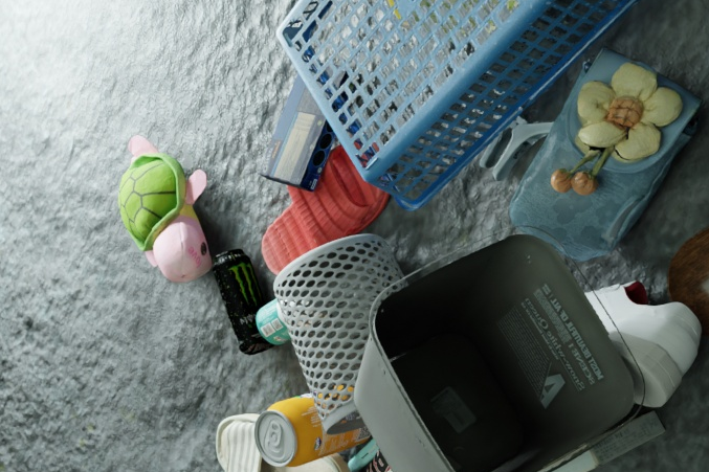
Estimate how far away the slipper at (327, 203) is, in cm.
116.6
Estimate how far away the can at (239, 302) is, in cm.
127.4
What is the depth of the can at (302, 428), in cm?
115.8
